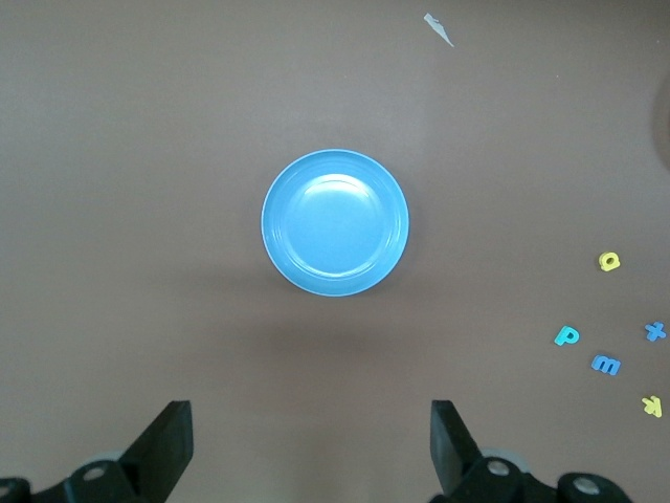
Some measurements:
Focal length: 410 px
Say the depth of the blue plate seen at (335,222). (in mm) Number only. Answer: 562
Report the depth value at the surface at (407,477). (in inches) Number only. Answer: 25.0
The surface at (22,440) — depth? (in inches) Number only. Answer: 24.0
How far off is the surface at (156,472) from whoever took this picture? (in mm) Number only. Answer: 121
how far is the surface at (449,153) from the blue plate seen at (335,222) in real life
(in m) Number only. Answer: 0.183
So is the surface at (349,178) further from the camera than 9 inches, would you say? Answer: yes
